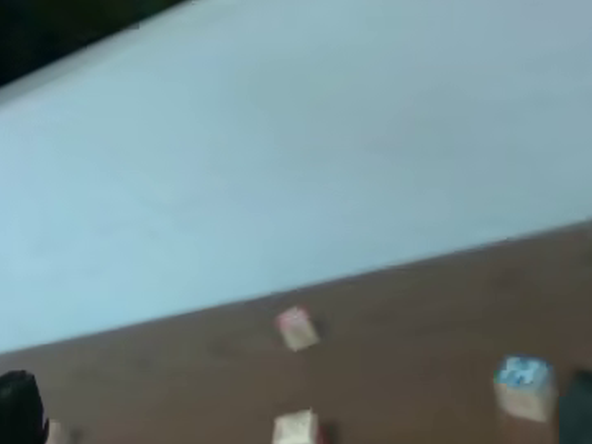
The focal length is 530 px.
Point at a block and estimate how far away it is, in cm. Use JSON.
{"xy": [523, 380], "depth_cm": 36.7}
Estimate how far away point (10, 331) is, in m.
0.893
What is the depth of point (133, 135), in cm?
69.1
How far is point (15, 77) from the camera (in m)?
0.760
